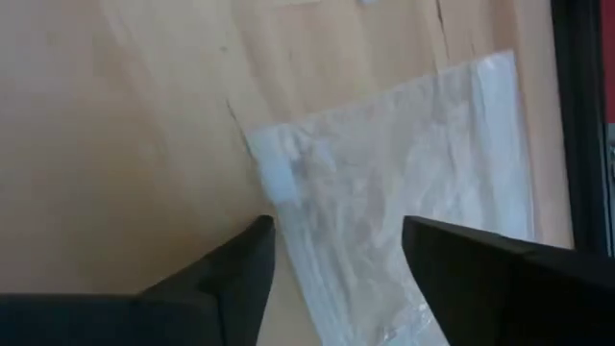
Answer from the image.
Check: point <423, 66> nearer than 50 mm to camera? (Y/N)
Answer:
N
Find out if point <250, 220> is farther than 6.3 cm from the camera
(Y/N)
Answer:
Y
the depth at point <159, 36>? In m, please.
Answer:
about 0.077 m
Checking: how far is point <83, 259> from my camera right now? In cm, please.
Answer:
about 7.1 cm
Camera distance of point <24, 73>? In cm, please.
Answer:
about 6.4 cm
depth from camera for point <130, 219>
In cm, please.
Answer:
about 7.6 cm
